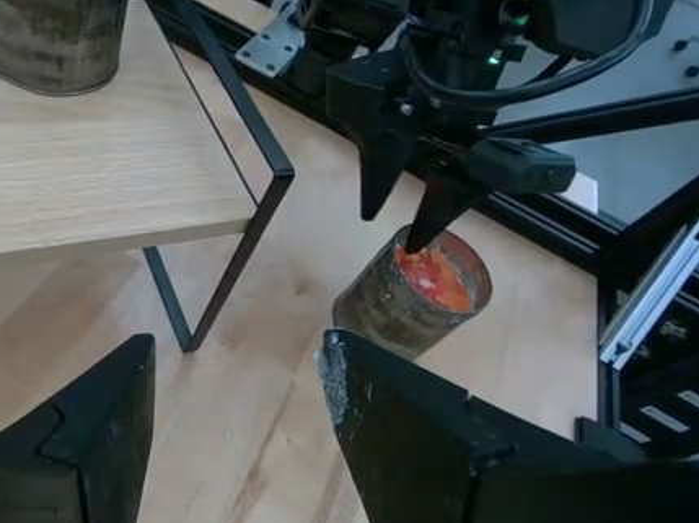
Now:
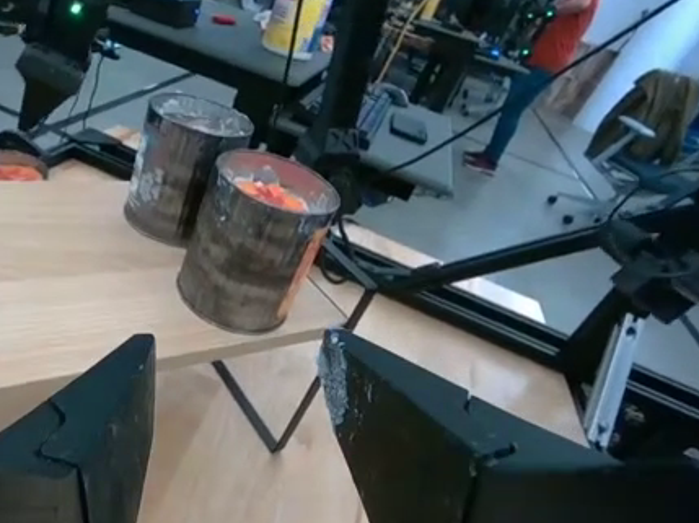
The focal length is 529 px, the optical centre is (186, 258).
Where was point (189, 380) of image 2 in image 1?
[104, 259]
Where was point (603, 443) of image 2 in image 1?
[618, 364]
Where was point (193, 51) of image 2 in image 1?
out of view
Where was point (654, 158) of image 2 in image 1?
out of view
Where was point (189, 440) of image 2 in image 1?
[85, 331]
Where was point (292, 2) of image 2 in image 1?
out of view
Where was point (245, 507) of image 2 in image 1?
hidden
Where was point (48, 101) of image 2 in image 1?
out of view
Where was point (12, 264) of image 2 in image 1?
out of view
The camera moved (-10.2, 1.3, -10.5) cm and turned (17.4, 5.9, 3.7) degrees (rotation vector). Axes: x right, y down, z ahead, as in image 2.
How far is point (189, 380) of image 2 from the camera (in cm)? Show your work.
Same point in image 1: (104, 259)
Lens distortion: small
Corrected for the turn = (104, 259) rotated by (-17.4, -5.9, -3.7) degrees = (47, 435)
Disparity in x = 47 − 189 = -142 px
Pixels from centre = 47 − 186 = -139 px
Depth = (focal length × move right − pixels from centre × move ahead) / disparity = (529 × (-10.2) − (-139) × (-10.5)) / (-142) = (-5395.8 − 1459.5) / (-142) = -6855.3 / (-142) = 48.3 cm
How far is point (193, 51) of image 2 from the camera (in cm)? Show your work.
Same point in image 1: out of view, so can't triangulate
Depth by eye ≈ 102.9 cm
